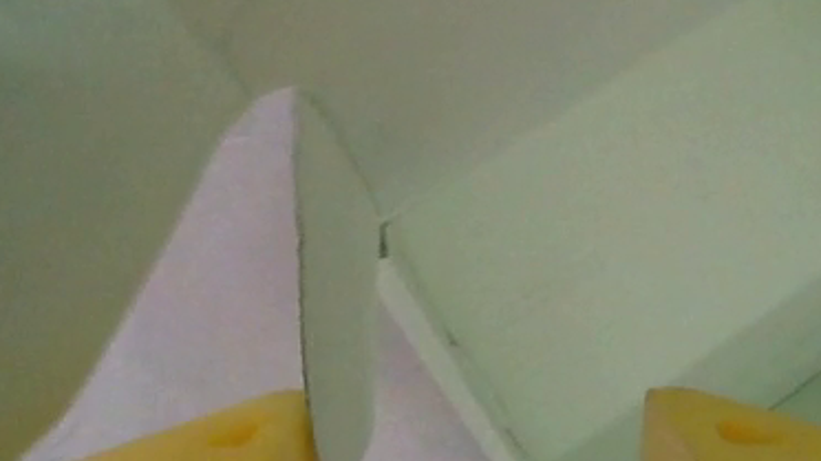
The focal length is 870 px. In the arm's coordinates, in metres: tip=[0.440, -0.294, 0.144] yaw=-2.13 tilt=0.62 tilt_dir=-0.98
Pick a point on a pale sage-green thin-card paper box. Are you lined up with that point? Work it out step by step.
Pale sage-green thin-card paper box: at (601, 212)
Going straight down, the gripper lands at: (342, 307)
Offset right in the picture ≈ 0.067 m
Offset up in the picture ≈ 0.022 m
Picture right, in the arm's axes = (cos(yaw), sin(yaw)) = (cos(-2.13), sin(-2.13)) = (-0.531, -0.848)
Picture up, in the arm's axes = (-sin(yaw), cos(yaw)) = (0.848, -0.531)
Move = offset right × picture right + offset up × picture up = 0.067 × (-0.531, -0.848) + 0.022 × (0.848, -0.531) = (-0.017, -0.068) m
New position = tip + move = (0.440, -0.294) + (-0.017, -0.068) = (0.423, -0.362) m
Distance to move = √((-0.017)² + (-0.068)²) = 0.070 m
Lined up (within 0.02 m)? 0.070 ≥ 0.02, so no
